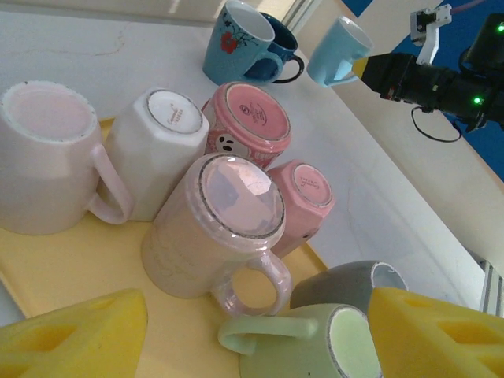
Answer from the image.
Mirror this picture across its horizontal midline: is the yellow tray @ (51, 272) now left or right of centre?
left
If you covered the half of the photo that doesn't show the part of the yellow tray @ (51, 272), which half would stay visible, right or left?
left
